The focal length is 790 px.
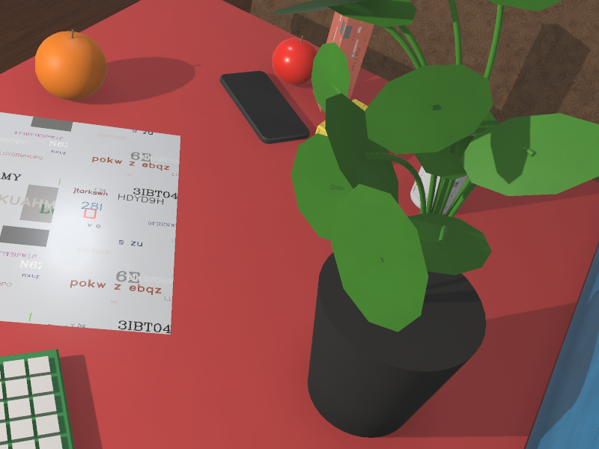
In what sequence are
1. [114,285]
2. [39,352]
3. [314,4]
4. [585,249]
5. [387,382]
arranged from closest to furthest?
[314,4]
[387,382]
[39,352]
[114,285]
[585,249]

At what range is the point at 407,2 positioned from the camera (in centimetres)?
50.2

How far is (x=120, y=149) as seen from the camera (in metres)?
0.897

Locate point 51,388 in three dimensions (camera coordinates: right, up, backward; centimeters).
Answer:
(-20.0, -13.2, -63.9)

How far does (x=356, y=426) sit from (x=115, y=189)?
0.364 m

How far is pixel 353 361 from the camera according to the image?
0.610 meters

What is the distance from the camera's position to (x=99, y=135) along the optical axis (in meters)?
0.906

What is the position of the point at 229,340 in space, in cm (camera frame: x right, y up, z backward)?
(-6.5, -10.7, -73.6)

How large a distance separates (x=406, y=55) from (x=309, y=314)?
78.0cm

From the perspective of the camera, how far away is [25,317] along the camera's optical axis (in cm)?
70.3

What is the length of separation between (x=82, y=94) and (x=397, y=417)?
1.710 feet

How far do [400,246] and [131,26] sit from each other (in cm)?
74.6

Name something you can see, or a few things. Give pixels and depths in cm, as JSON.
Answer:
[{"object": "phone", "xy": [264, 107], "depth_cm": 100.6}]

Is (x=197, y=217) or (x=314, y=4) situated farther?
(x=197, y=217)

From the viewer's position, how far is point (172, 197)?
0.859m

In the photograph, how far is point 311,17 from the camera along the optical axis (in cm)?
148.0

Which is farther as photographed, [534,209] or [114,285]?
[534,209]

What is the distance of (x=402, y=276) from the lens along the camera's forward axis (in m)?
0.469
